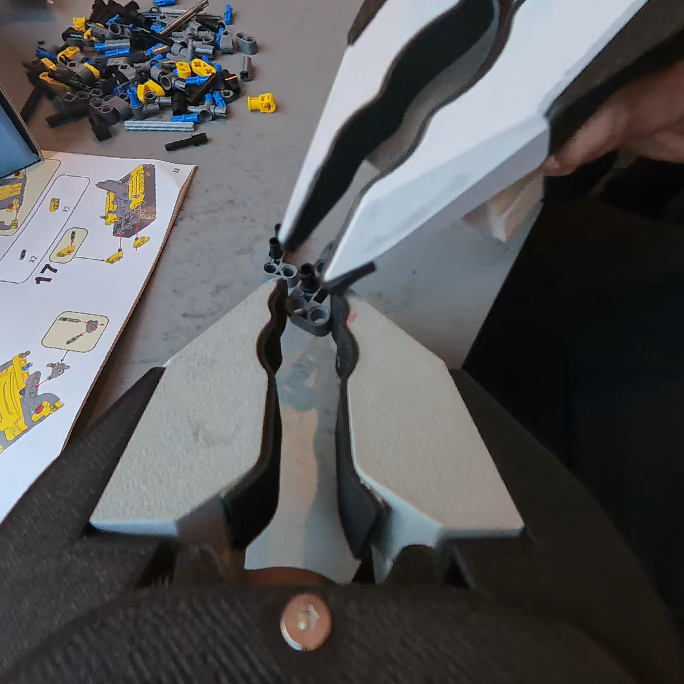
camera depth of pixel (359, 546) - 7.8 cm
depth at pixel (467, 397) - 9.0 cm
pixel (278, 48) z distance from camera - 27.2 cm
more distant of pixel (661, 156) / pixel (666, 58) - Pixel (661, 156)
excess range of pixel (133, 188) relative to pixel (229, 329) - 10.1 cm
